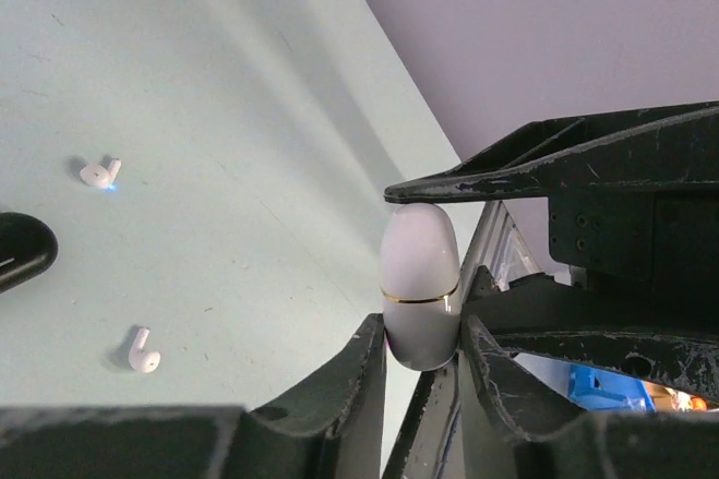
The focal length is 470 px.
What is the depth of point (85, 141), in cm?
32.9
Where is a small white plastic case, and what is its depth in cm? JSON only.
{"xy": [420, 286], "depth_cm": 12.5}
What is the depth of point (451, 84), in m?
0.832
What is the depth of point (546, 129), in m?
0.190
